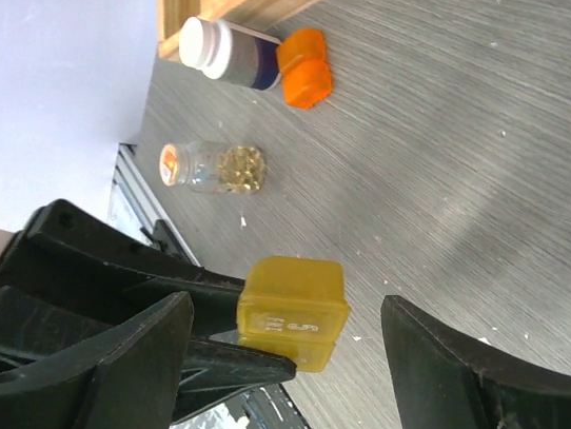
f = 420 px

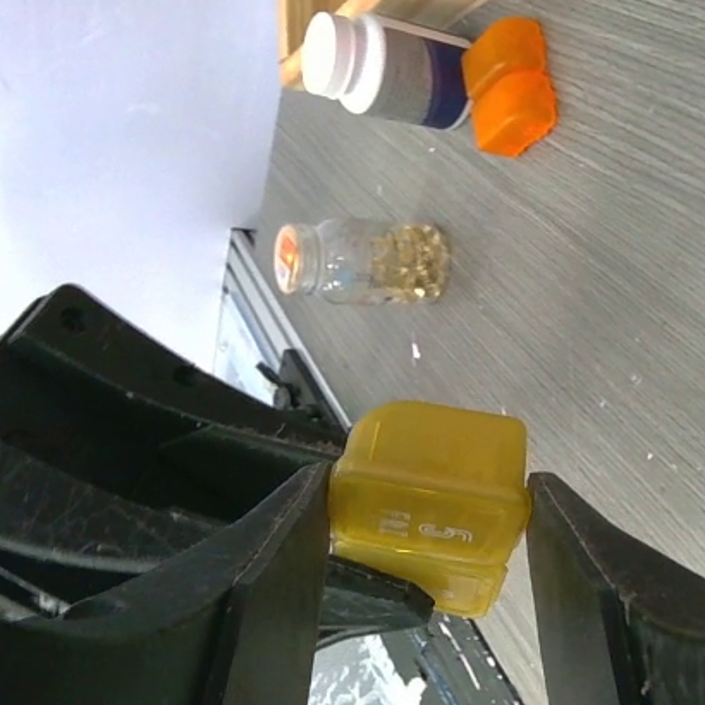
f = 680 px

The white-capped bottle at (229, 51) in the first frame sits 35.0 cm from the camera.
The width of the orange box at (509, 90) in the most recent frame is 4.3 cm.
